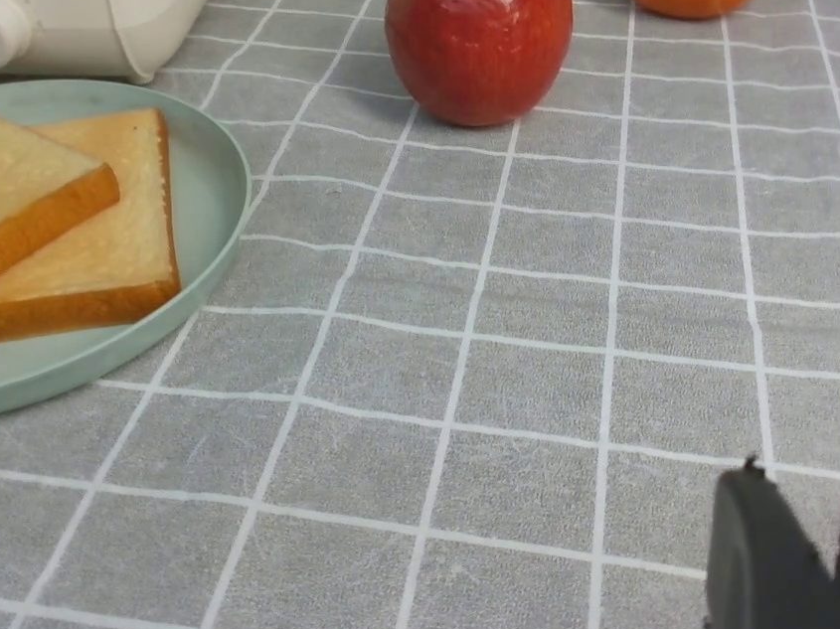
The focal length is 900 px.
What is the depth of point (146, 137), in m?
0.359
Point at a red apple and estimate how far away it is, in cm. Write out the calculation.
Pixel: (478, 14)
Endpoints: (386, 35), (571, 35)
Size in pixels = 571 - 386 = 185 px
Physical size: about 7.8 cm
Distance from the camera = focal length * physical size / size in pixels = 900 * 7.8 / 185 = 37.9 cm
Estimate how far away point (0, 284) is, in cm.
29.7
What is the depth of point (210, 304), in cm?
31.8
